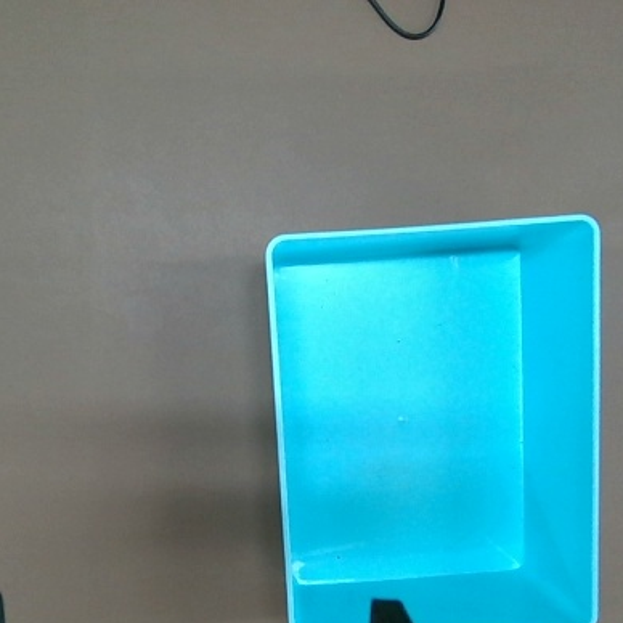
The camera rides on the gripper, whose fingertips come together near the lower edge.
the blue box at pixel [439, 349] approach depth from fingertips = 39.1 centimetres.
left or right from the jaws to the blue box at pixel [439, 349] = Right.
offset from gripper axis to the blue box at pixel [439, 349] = Right 19.6 centimetres, up 4.9 centimetres.
